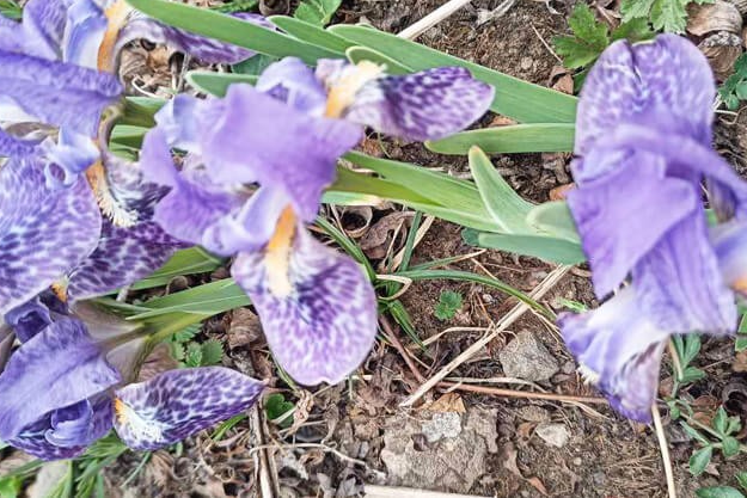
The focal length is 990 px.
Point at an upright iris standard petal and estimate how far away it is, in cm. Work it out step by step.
Pixel: (626, 170)
Edge pixels: (602, 291), (665, 36)
Size in pixels = sqrt((665 - 602)^2 + (291 - 36)^2) = 263 px
Actual size ≈ 4.0 cm
Distance = focal length * actual size / size in pixels = 990 * 4.0 / 263 = 15.1 cm
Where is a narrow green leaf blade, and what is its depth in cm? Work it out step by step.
Pixel: (506, 85)
Edge pixels: (334, 25), (573, 116)
Size in pixels = sqrt((573 - 334)^2 + (116 - 25)^2) = 256 px
Actual size ≈ 4.9 cm
Distance = focal length * actual size / size in pixels = 990 * 4.9 / 256 = 18.9 cm
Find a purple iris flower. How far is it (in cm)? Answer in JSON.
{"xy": [732, 257], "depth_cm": 15.1}
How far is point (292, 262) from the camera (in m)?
0.164
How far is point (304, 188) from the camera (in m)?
0.152
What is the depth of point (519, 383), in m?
0.263
